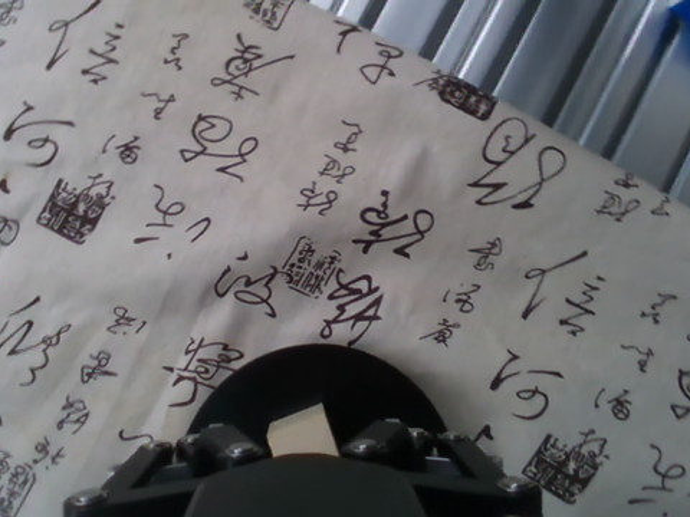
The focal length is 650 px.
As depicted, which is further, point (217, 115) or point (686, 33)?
point (686, 33)

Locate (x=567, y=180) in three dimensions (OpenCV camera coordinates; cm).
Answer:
(12.0, -4.2, 35.7)

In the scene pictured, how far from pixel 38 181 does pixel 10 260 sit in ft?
0.153

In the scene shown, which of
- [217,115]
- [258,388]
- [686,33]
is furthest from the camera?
[686,33]

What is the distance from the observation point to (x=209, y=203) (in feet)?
1.178

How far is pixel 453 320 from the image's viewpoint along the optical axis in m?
0.365

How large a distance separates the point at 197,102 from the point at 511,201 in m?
0.184

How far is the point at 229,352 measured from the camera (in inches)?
14.22

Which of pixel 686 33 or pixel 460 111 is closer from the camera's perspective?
pixel 460 111

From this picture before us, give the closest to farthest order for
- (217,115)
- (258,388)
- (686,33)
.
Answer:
(258,388) < (217,115) < (686,33)

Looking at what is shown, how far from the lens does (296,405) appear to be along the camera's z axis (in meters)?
0.344

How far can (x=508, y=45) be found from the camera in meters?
0.385

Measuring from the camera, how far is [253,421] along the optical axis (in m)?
0.341

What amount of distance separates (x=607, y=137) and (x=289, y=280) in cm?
20.3

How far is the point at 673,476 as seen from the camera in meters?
0.361

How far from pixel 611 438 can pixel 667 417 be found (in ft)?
0.109

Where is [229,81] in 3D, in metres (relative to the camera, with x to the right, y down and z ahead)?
(-0.065, -0.100, 0.362)

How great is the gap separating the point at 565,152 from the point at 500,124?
0.124 ft

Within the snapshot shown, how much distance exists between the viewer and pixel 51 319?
1.164 feet

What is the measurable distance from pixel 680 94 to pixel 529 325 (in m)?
0.164

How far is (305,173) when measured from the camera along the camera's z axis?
359mm

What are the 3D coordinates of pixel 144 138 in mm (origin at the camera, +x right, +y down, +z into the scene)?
(-113, -68, 361)

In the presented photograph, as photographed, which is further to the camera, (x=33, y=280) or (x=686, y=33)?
(x=686, y=33)
